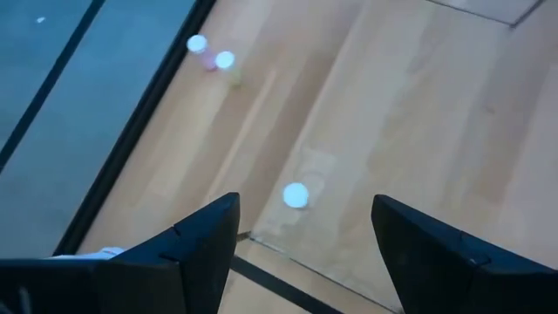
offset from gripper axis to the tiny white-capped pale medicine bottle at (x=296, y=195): 0.006 m right / 0.085 m down
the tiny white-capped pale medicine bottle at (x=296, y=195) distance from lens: 0.303 m
